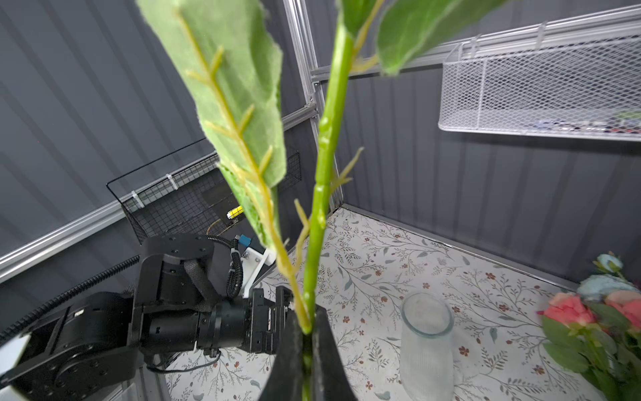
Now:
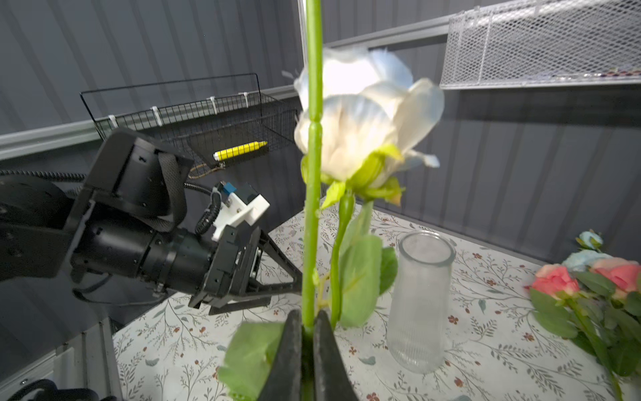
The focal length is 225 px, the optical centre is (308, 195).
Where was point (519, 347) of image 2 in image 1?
[529, 381]
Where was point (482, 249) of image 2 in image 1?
[495, 268]
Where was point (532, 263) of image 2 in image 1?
[548, 282]
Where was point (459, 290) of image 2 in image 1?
[471, 317]
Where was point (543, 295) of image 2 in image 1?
[556, 324]
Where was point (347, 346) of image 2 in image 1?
[364, 380]
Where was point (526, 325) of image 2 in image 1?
[537, 356]
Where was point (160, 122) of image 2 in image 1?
[176, 186]
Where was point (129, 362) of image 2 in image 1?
[180, 397]
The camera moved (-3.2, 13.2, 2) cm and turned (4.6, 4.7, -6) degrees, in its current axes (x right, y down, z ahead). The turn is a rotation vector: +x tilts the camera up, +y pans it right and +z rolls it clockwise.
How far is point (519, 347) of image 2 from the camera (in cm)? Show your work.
Same point in image 1: (529, 381)
Lens distortion: small, but non-square pixels can throw off triangulation
Estimated depth ~ 36.1 cm
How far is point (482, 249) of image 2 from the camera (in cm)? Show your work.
Same point in image 1: (495, 268)
Lens distortion: small
Corrected for the turn = (495, 268) rotated by (-4.6, -4.7, 6) degrees = (462, 301)
Disparity in y = 301 - 249 = 52 px
Pixels from centre = 301 - 195 = 106 px
Depth = (focal length * move down - pixels from centre * move ahead) / disparity = (225 * 13.2 - 106 * 2) / 52 = (2970 - 212) / 52 = 2758 / 52 = 53.0 cm
